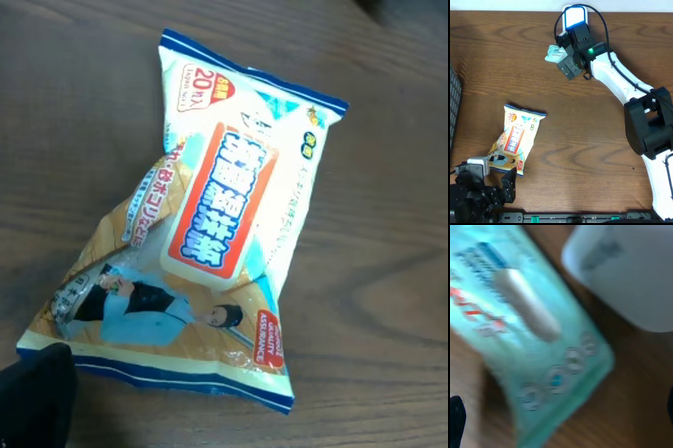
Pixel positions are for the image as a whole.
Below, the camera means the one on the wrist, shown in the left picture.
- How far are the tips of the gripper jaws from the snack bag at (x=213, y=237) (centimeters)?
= 13.7
